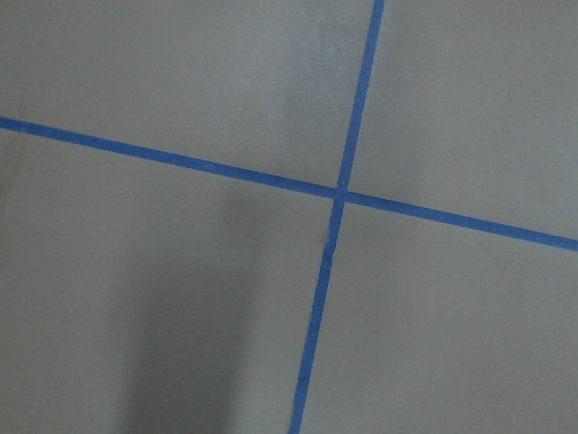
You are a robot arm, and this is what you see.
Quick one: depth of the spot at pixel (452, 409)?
35.4 centimetres or so.
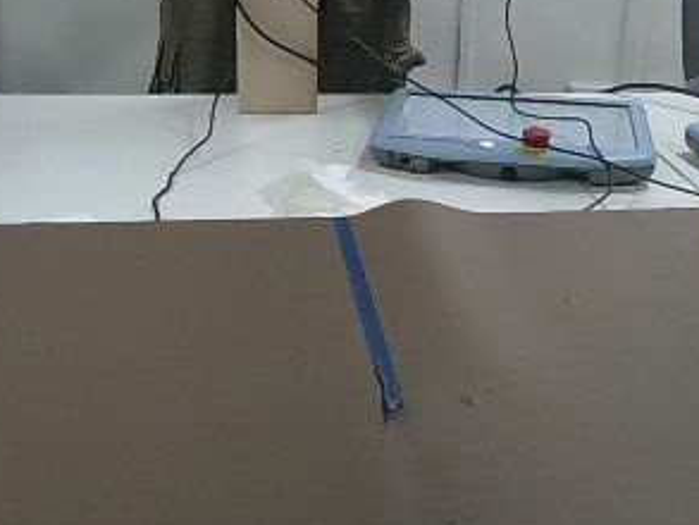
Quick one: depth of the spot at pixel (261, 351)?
56.9 centimetres or so.
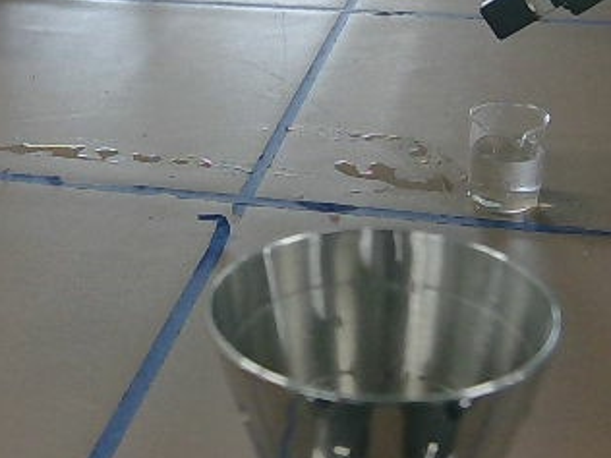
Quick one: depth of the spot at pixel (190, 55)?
82.4 centimetres or so.
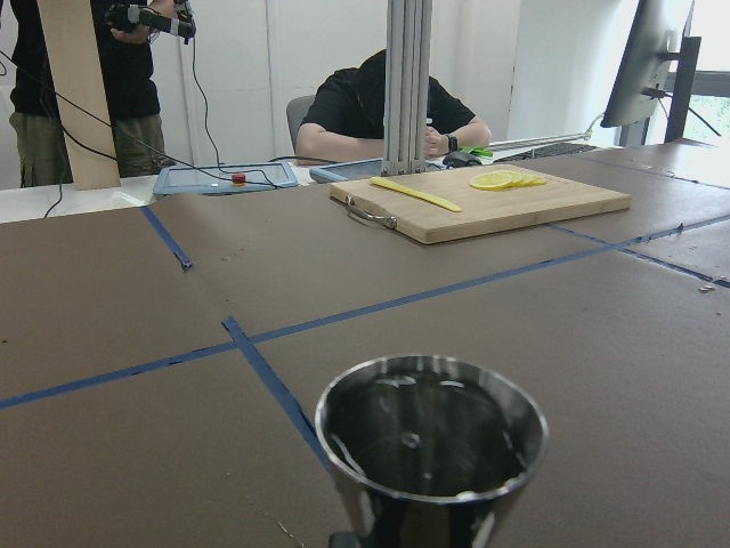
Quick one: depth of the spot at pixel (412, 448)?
19.2 centimetres or so.
